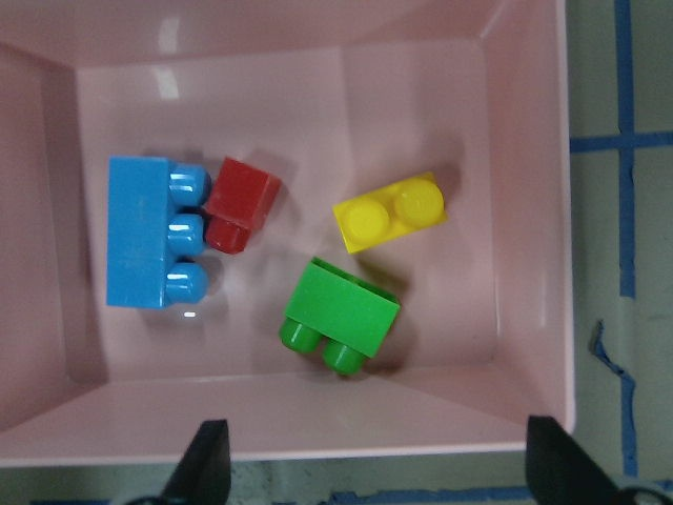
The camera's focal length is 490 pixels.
[request] How far does the green block at (332, 304) lie from the point of view of this shot?
[reply] ~30.2 cm
[request] Quick check: width of the yellow block at (384, 215)?
[reply] ~3.0 cm
[request] Estimate the actual length of the yellow block at (384, 215).
[reply] ~6.1 cm
